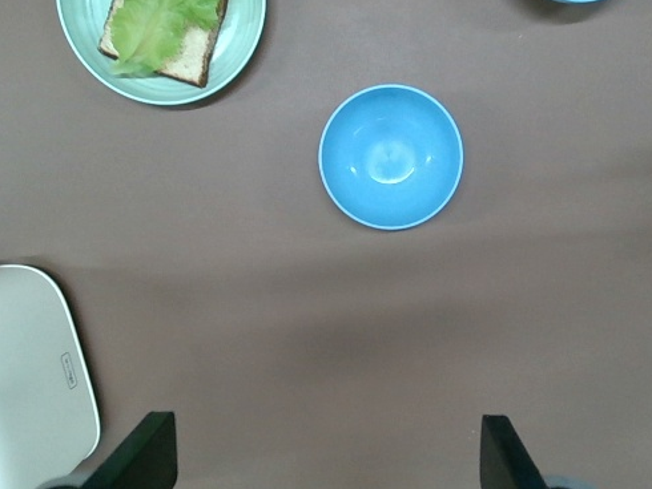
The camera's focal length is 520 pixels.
The spot at (x=342, y=165) has a depth from the camera of 0.508 m.
A straight line from the spot at (x=342, y=165) to the spot at (x=103, y=9) would be 0.278 m long.
Along the camera's viewing axis, the spot at (x=238, y=148) is 0.536 m out.
